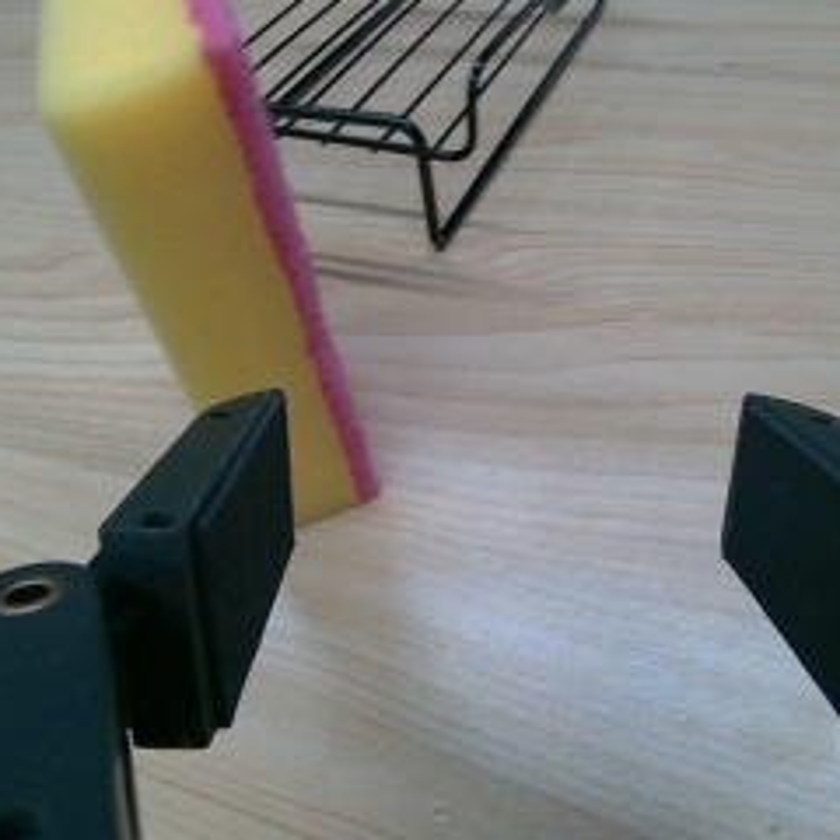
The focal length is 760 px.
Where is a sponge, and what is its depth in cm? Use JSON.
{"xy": [152, 103], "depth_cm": 10.5}
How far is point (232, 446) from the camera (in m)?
0.09
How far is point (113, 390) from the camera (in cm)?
22.3
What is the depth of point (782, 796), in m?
0.13
